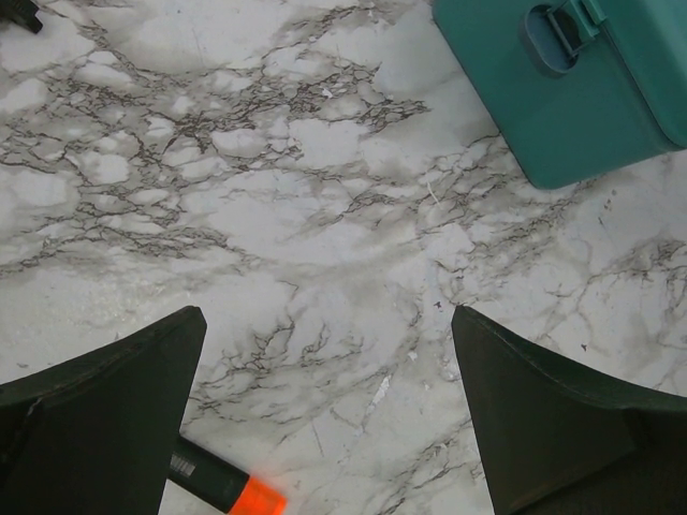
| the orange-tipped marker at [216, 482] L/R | left |
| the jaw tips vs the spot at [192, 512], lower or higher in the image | higher |
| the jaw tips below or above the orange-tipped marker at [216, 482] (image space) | above |
